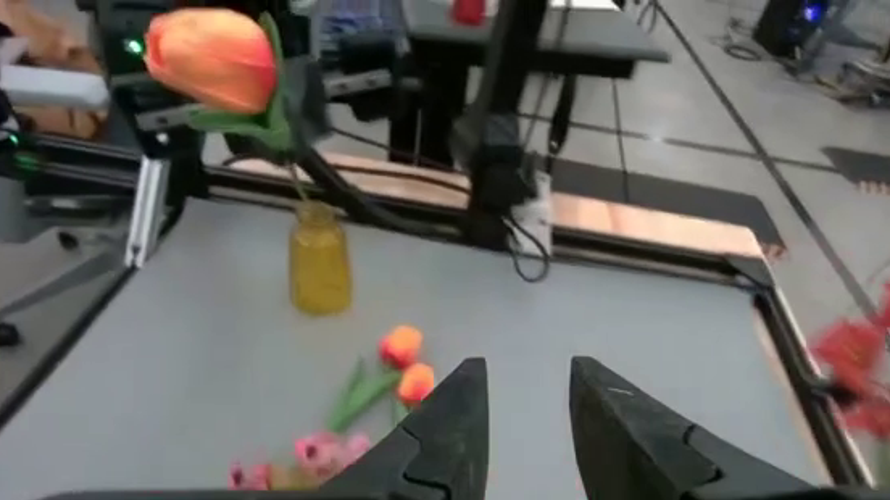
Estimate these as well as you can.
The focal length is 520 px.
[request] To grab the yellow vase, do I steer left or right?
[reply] Left
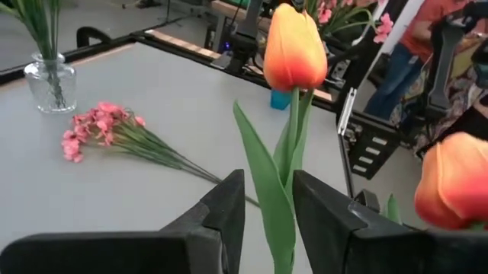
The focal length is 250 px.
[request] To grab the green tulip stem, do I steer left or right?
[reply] Right
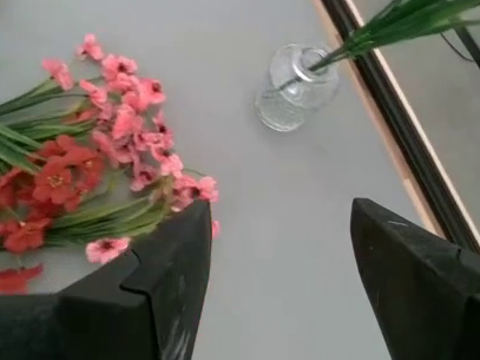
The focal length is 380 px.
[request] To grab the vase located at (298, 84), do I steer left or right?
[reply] Right
